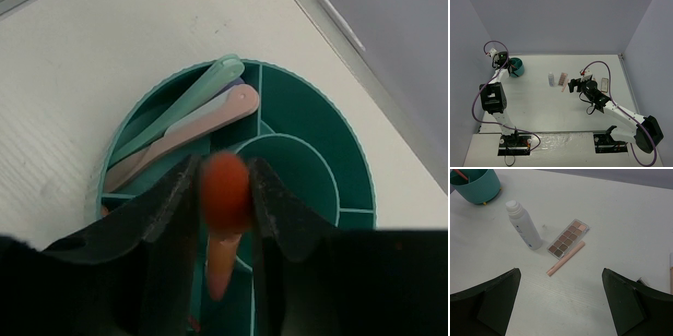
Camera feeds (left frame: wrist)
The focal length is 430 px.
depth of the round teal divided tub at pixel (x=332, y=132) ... 24.7 centimetres
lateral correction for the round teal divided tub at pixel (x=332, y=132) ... Right
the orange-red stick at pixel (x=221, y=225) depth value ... 12.4 centimetres
